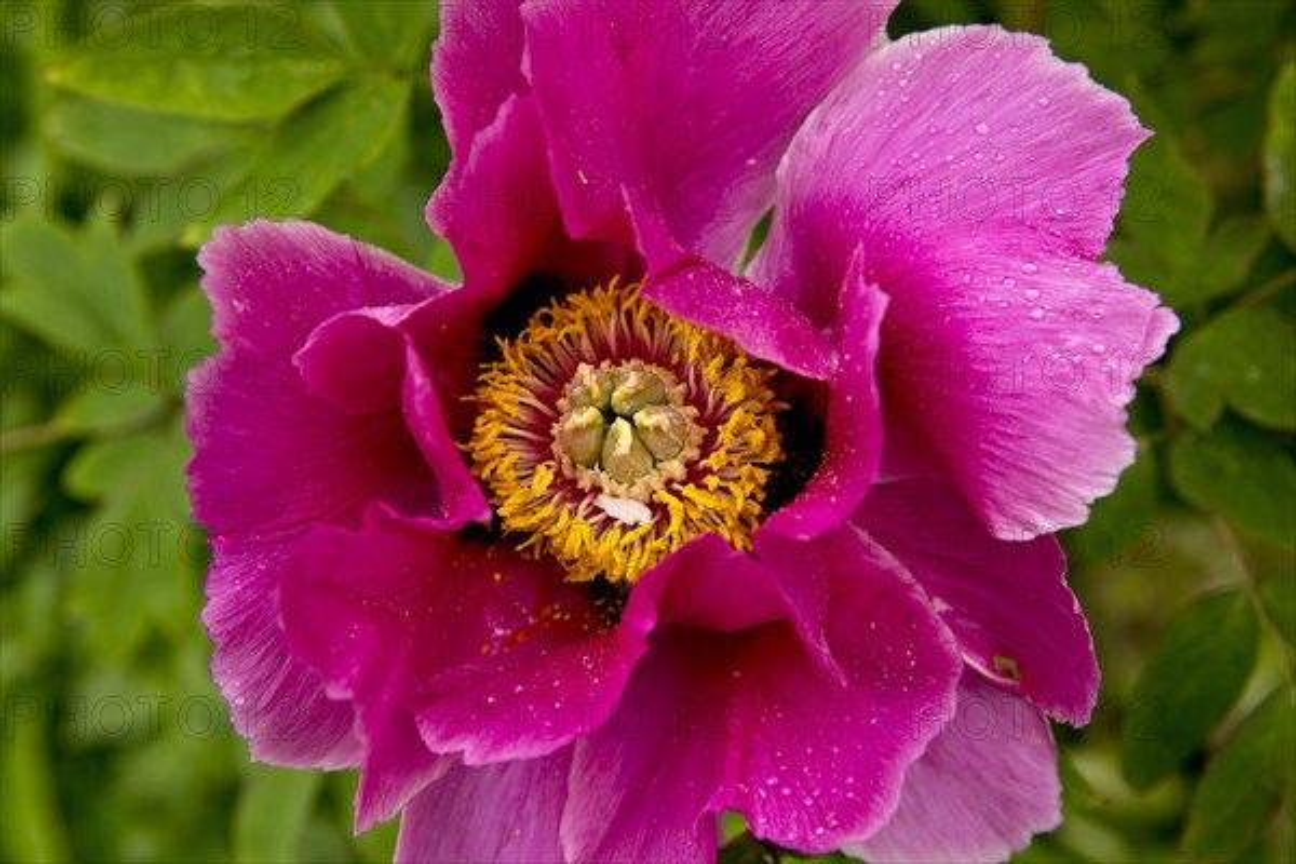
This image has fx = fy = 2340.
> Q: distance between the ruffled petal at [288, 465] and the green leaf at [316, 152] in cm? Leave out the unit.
9.0
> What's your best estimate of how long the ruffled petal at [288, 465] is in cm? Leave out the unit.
7.8
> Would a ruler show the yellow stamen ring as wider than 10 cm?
No
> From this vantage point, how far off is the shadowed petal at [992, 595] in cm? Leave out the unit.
34.0
